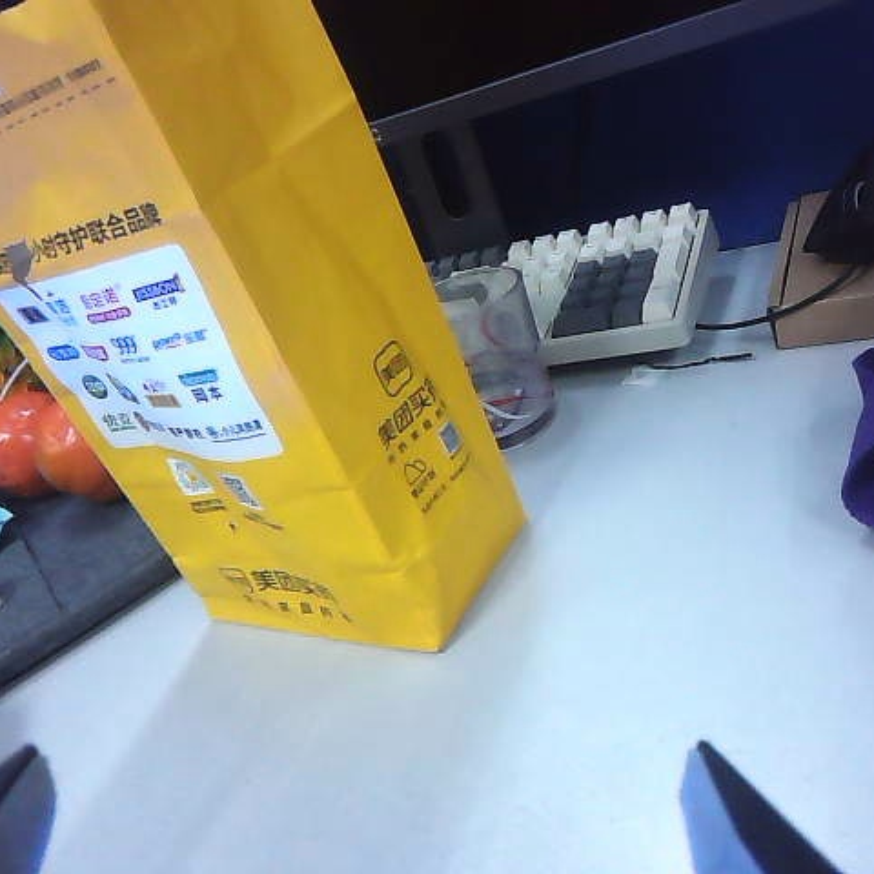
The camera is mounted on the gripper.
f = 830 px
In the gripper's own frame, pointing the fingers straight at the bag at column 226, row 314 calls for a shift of 2.8 inches to the left and 1.3 inches down.
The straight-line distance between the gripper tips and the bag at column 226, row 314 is 8.6 inches.
